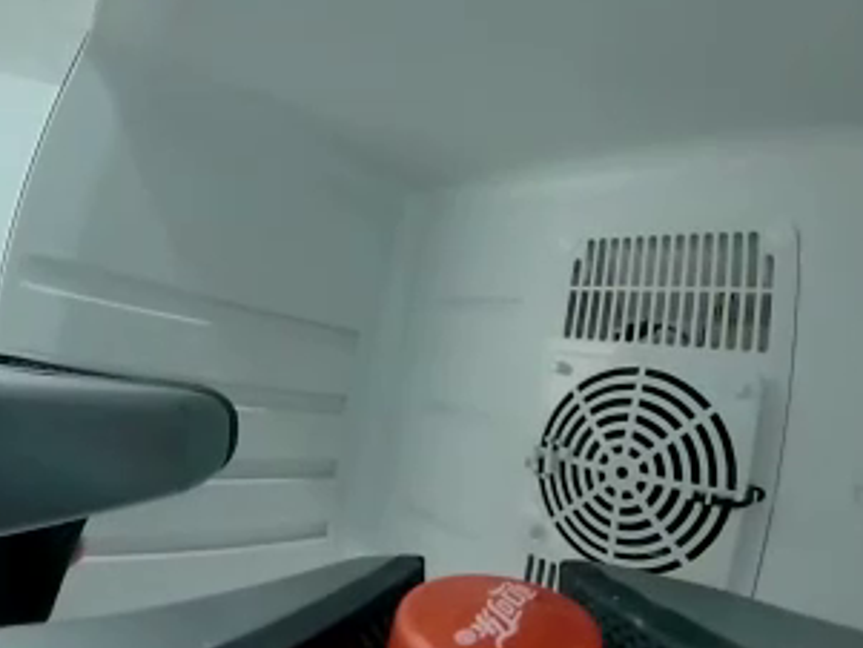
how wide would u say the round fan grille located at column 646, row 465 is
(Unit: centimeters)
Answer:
Somewhere near 8.3 centimeters.
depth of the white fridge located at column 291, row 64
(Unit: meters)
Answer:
Around 0.149 meters.
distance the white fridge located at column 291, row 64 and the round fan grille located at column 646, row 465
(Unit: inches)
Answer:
Straight line: 8.4 inches.
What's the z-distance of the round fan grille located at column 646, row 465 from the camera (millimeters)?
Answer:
Approximately 157 millimeters.
